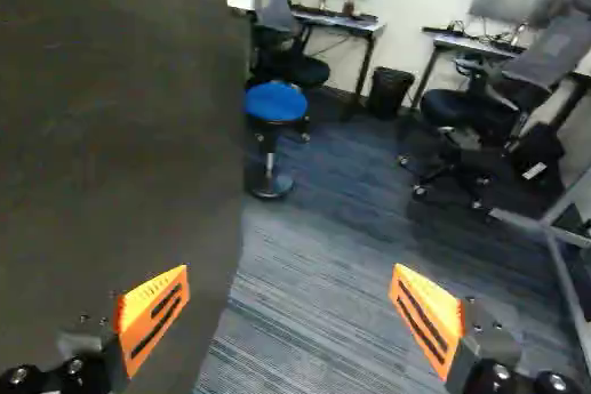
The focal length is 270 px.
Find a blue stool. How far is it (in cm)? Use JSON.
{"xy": [276, 103], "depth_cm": 130.7}
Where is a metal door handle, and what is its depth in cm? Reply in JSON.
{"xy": [246, 0], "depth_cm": 51.0}
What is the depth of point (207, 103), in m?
0.525
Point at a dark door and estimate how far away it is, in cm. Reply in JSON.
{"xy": [79, 95], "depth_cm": 24.6}
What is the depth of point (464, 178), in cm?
194.5
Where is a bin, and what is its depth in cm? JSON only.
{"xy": [390, 90], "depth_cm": 251.1}
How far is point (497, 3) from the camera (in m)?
1.935
